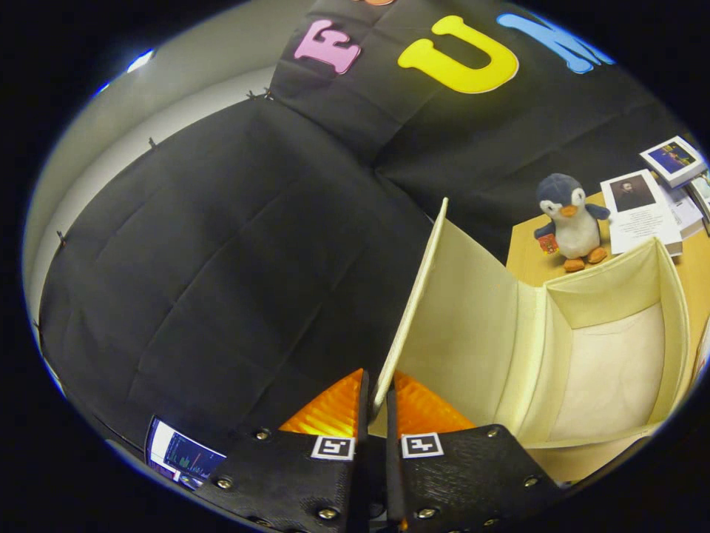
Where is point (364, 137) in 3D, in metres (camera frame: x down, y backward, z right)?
(-0.604, -0.859, 0.024)

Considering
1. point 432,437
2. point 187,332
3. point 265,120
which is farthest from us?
point 265,120

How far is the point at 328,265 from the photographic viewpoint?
30.26 inches

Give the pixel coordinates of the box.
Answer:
(606, 296)

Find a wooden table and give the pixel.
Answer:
(702,266)

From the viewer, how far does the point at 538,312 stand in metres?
0.255

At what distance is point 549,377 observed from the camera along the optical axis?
208 millimetres

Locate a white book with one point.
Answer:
(640, 211)

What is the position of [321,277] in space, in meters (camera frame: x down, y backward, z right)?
(0.040, -0.744, -0.104)

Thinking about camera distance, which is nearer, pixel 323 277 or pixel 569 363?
pixel 569 363

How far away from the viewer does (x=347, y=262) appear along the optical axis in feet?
2.637

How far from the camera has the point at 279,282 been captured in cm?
67.3

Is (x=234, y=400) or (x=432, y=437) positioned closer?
(x=432, y=437)

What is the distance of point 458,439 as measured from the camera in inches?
2.26

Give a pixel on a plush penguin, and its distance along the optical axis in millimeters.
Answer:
(571, 222), 331 millimeters

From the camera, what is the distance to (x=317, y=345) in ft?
2.241

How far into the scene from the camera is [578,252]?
1.166 ft

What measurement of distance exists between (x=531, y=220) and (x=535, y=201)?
0.092m

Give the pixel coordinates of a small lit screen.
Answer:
[181, 455]

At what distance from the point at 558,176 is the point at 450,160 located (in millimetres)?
494

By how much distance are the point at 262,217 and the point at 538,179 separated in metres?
0.897

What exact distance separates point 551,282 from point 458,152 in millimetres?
647
